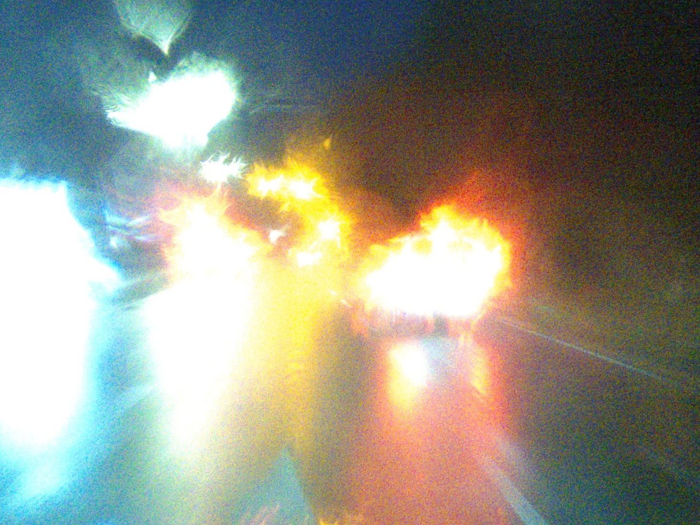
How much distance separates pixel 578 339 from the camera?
13.8m

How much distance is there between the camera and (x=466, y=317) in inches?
569

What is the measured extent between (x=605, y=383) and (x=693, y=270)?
350 cm

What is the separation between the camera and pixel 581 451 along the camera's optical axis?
253 inches

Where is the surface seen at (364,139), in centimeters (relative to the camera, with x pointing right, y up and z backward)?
(120, 947, -6260)

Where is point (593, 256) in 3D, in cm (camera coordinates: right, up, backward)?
(503, 12, -1605)

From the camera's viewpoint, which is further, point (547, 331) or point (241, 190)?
point (241, 190)

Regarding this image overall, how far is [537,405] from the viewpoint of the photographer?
312 inches

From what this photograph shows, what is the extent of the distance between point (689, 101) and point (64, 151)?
55.1 feet

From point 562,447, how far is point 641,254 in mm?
8555

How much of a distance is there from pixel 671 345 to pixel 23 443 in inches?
368

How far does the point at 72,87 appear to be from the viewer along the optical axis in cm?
2078

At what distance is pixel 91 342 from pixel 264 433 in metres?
15.8

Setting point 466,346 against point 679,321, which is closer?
point 679,321

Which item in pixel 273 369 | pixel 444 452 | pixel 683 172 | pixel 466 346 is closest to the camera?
pixel 444 452

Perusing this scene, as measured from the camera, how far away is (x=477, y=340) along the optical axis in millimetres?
14539

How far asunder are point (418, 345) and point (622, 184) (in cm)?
1189

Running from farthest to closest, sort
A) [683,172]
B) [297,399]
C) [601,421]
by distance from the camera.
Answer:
[683,172] > [297,399] > [601,421]

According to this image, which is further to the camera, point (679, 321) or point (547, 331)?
point (547, 331)

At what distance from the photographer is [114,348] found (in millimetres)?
21292

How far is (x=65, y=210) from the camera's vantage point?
69.1 ft

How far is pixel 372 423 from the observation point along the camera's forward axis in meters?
7.17

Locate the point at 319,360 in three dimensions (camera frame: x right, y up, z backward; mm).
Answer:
(-427, -1329, -10973)
